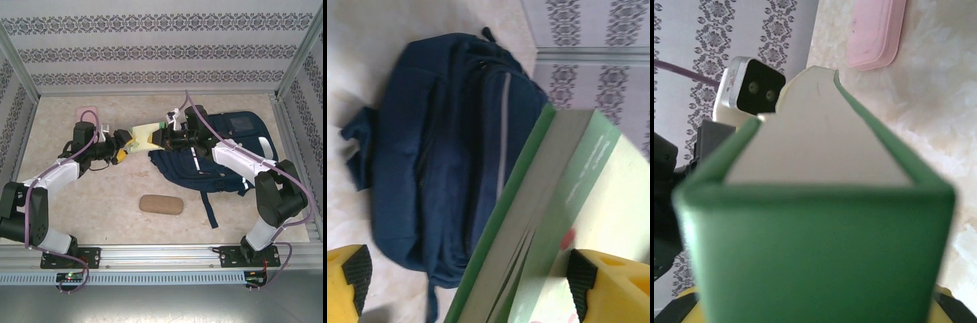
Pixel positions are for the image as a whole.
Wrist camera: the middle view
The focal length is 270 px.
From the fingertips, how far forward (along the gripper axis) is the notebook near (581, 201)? About 0.3in
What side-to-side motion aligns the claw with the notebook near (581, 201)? 1.5in right
